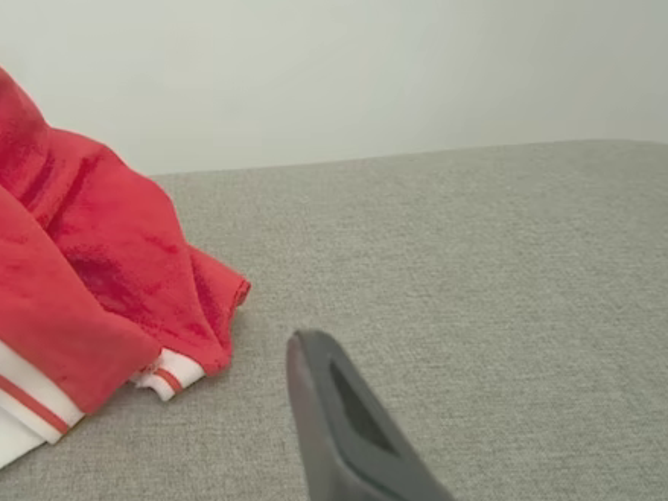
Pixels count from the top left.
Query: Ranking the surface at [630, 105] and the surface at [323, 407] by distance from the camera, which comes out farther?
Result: The surface at [630, 105]
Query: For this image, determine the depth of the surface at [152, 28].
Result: 575 mm
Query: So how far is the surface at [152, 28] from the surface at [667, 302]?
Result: 412 mm
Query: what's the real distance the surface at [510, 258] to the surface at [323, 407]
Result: 271 mm
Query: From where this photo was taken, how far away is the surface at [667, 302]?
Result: 328 mm
